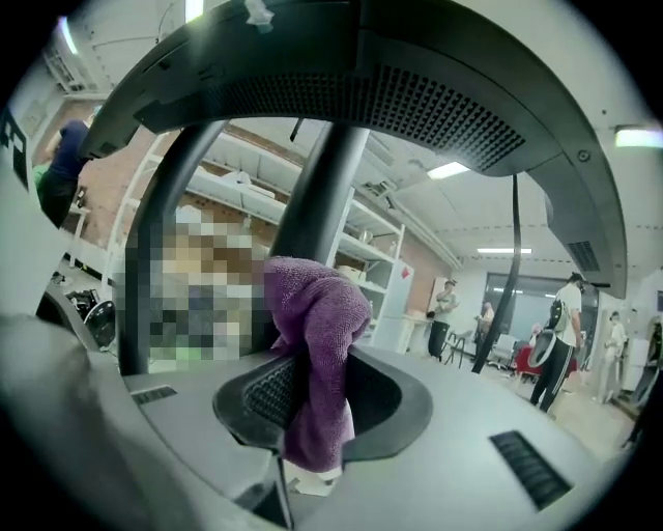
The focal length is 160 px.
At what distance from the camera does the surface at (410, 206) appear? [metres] About 2.94 m from the camera.
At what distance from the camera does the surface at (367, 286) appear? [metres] About 1.88 m from the camera.
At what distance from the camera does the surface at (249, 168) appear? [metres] About 1.56 m from the camera.
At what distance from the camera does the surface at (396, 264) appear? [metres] About 2.15 m from the camera.
